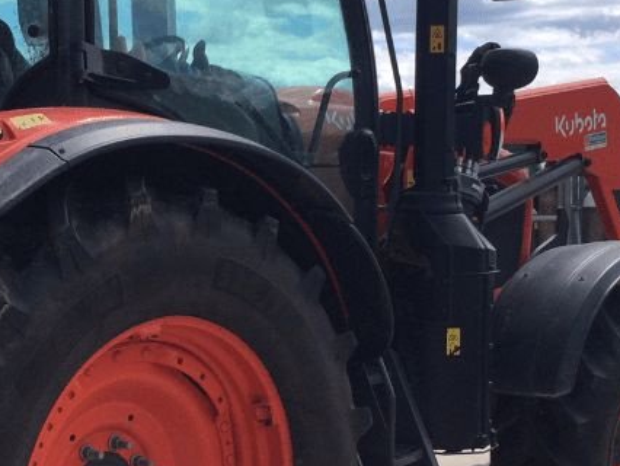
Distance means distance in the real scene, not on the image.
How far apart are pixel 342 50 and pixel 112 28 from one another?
910mm

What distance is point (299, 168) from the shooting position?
3.06 meters

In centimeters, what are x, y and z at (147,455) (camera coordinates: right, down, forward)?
(-37, 51, 300)

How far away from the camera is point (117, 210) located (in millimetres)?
2716

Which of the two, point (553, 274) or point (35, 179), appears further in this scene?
point (553, 274)

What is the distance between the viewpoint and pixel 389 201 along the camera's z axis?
4131 millimetres

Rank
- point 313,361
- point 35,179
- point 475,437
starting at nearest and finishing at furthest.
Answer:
point 35,179
point 313,361
point 475,437

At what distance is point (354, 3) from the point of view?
391cm

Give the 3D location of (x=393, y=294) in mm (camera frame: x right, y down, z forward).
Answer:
(253, 191, 4125)

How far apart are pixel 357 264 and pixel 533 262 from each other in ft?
3.87

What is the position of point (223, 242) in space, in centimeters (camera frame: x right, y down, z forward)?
(-19, 2, 289)

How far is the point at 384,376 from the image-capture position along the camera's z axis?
3.74 meters

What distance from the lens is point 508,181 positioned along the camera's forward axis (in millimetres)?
5799

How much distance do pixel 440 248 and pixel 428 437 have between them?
56cm

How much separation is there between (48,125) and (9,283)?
385mm

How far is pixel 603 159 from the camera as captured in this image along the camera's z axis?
19.0 feet

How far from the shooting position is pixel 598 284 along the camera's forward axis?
430 centimetres

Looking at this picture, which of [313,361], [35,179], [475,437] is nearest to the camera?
[35,179]

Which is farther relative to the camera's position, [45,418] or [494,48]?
[494,48]

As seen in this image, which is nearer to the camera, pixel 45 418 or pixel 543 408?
pixel 45 418

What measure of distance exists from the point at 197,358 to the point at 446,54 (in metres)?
1.55

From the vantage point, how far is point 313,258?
332cm

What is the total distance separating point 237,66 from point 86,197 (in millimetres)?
967
